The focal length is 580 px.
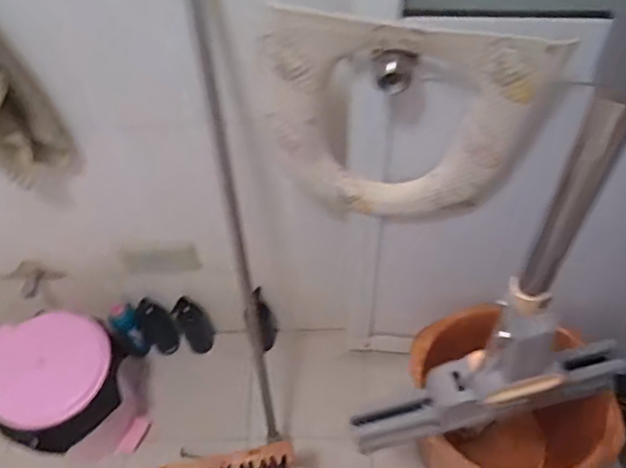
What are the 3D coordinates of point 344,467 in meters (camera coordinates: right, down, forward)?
(0.075, 0.555, 1.337)

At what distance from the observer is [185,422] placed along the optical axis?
1.42 meters

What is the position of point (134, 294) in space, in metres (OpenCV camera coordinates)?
(-0.442, 0.150, 1.408)

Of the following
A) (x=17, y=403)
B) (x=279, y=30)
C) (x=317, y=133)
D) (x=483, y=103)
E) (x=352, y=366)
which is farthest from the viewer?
(x=352, y=366)

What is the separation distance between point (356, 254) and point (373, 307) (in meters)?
0.17

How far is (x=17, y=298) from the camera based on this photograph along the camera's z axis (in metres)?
1.46

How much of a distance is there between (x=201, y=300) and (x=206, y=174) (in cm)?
42.7

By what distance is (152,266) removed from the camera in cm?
135.6

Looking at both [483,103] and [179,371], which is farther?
[179,371]

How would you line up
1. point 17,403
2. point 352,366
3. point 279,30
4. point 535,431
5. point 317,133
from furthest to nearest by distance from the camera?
point 352,366 → point 535,431 → point 17,403 → point 317,133 → point 279,30

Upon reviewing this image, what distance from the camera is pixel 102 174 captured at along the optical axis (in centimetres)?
115.5

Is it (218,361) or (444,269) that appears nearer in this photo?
(444,269)

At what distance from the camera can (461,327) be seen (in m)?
1.15

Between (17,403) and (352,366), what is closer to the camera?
(17,403)

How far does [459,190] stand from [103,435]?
101.4 cm

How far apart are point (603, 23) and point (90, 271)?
1.13m

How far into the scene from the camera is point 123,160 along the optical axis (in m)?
1.13

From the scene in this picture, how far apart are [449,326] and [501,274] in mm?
206

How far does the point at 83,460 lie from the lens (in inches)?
52.30

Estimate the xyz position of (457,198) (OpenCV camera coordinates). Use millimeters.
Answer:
(233, -57, 940)

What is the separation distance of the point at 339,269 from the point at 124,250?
0.50 metres

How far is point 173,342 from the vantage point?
4.983ft

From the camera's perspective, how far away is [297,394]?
4.781ft
